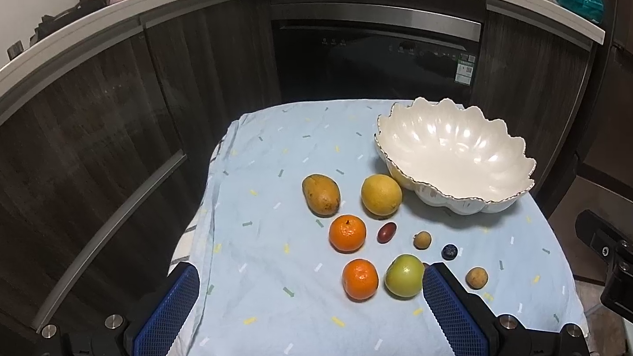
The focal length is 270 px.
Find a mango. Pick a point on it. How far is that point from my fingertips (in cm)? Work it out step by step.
Where the fingertips would meet: pixel (310, 257), depth ≈ 13.1 cm
Mango: pixel (321, 193), depth ≈ 37.2 cm
Forward = object depth − fingertip depth = 37.2 − 13.1 = 24.1 cm
Right of the fingertips ≈ 1.5 cm
Down from the fingertips ≈ -2.6 cm
Distance = √(forward² + right² + down²) = √(24.1² + 1.5² + (-2.6)²) = 24.3 cm
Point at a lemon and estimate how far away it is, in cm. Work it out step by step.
Pixel: (380, 195)
Edges: (364, 179), (396, 211)
Size in pixels = √((396 − 364)² + (211 − 179)²) = 45 px
Actual size ≈ 6.1 cm
Depth = focal length × actual size / size in pixels = 270 × 6.1 / 45 = 36.6 cm
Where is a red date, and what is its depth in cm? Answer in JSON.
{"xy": [387, 232], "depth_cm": 34.1}
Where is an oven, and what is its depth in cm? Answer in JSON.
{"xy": [376, 54], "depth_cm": 65.5}
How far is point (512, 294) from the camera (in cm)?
25.8
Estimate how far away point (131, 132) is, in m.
0.469
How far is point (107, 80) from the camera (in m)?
0.373
